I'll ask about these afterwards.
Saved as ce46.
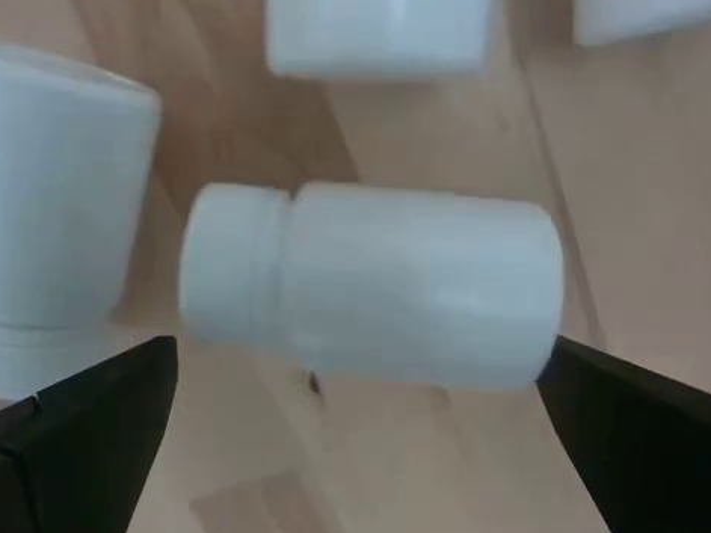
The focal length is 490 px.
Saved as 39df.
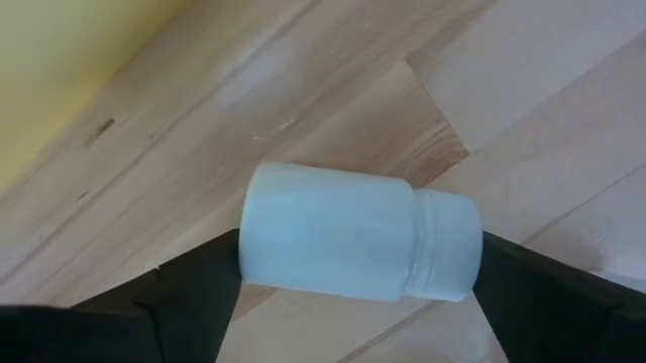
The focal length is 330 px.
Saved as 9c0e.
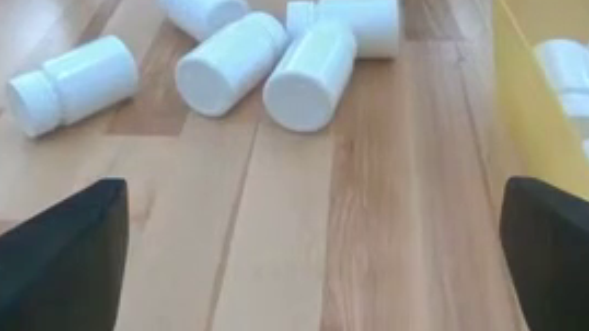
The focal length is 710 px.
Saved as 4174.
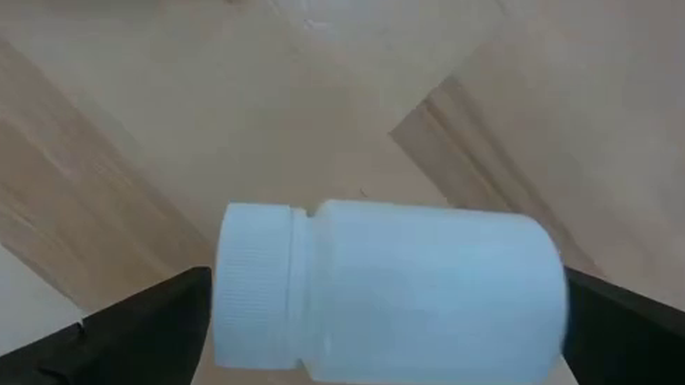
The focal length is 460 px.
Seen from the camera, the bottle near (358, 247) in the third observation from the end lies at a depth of 9.3 cm.
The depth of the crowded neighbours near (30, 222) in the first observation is 8.8 cm.
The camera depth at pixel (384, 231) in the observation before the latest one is 33.8 cm.
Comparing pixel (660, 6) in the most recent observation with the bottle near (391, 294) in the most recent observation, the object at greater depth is pixel (660, 6) in the most recent observation.
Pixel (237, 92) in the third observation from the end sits 12.1 cm from the camera.
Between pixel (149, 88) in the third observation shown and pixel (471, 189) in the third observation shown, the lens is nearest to pixel (471, 189) in the third observation shown.
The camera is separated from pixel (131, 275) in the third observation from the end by 14.0 cm.
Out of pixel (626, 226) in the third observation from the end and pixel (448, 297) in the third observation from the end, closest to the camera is pixel (448, 297) in the third observation from the end.
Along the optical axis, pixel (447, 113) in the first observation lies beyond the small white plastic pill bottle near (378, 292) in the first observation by 2.6 cm.
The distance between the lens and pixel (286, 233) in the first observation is 9.0 cm.
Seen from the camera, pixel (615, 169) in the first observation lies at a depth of 12.0 cm.
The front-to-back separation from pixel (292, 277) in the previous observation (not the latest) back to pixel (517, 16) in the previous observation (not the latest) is 8.5 cm.
